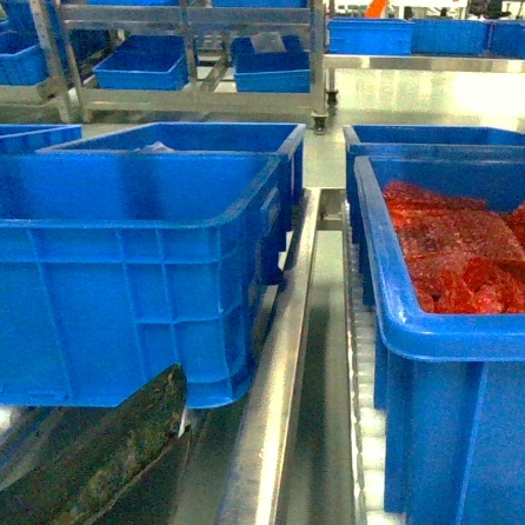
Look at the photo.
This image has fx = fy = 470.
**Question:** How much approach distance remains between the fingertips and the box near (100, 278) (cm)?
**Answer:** Around 22cm.

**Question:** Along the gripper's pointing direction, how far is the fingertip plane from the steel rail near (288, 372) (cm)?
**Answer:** Around 24cm.

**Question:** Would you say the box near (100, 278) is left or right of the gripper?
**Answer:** Left.

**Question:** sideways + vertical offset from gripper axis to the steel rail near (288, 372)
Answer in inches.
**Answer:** Left by 2in, down by 8in.

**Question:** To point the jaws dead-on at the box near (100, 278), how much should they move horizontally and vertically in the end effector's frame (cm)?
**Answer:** Left by 18cm, down by 10cm.

